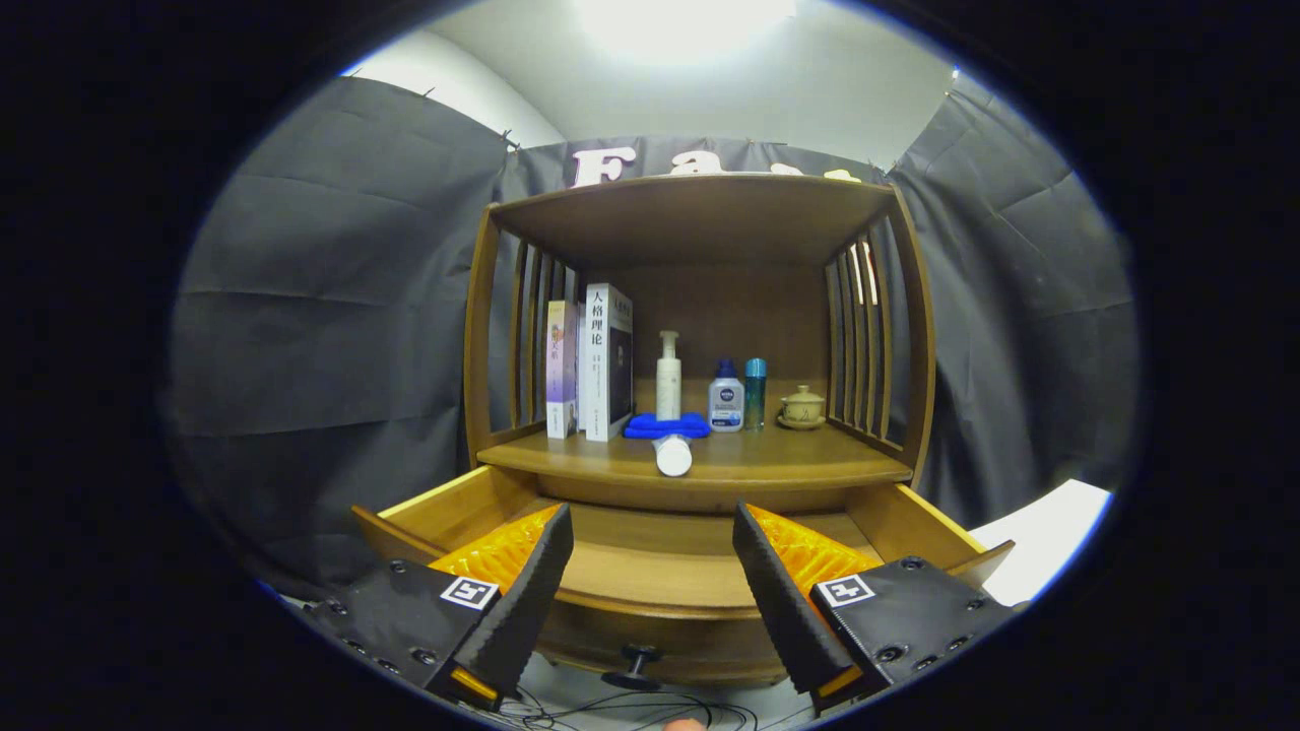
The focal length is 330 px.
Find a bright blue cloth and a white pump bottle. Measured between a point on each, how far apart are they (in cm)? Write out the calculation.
Bright blue cloth: at (643, 427), depth ≈ 51.2 cm
White pump bottle: at (670, 367), depth ≈ 56.8 cm
Gap in the image plane ≈ 11.9 cm
Depth gap = 56.8 − 51.2 = 5.6 cm
Straight-line distance = √(gap in the image plane² + depth gap²) = √(11.9² + 5.6²) = 13.2 cm
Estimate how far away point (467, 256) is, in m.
0.919
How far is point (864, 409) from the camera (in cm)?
44.8
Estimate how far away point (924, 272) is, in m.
0.263
